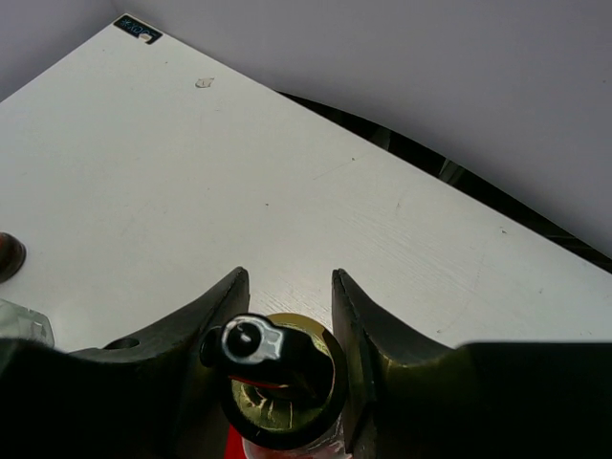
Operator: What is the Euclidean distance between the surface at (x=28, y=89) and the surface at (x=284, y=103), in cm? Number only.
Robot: 45.3
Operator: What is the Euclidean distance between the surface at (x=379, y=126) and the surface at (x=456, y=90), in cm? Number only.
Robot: 15.3
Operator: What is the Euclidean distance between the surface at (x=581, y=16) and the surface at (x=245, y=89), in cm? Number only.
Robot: 44.8
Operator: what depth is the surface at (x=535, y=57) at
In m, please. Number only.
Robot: 0.345
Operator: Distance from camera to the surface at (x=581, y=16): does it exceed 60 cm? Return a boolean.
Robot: false
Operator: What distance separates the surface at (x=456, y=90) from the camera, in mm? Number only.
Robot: 431
